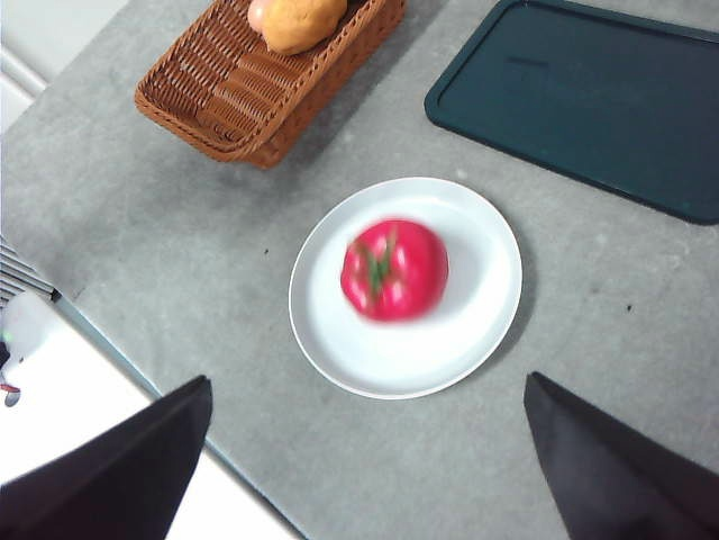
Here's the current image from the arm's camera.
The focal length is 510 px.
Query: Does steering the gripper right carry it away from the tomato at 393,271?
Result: No.
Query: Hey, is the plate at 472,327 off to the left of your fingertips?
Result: No.
